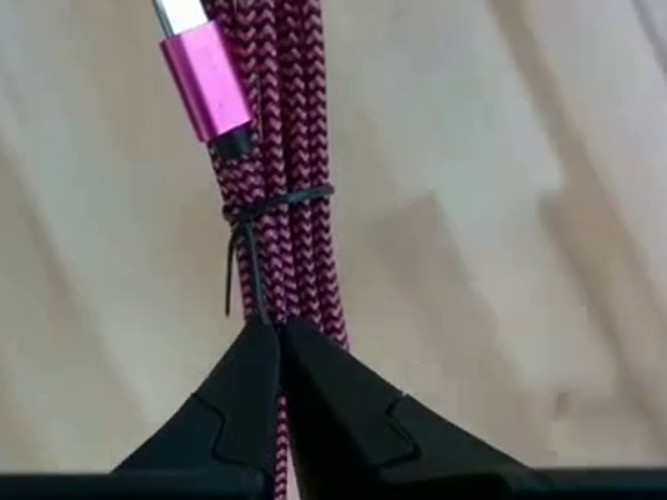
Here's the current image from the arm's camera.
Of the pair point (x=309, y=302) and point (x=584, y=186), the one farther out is point (x=584, y=186).
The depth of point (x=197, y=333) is 21.9 cm.
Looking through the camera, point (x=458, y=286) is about 22.5 cm away.
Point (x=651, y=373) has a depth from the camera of 23.5 cm.
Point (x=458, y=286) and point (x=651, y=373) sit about 7.7 cm from each other.
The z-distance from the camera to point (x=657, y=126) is 22.5 cm.
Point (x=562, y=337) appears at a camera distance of 23.1 cm.
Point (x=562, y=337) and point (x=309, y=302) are 14.5 cm apart.
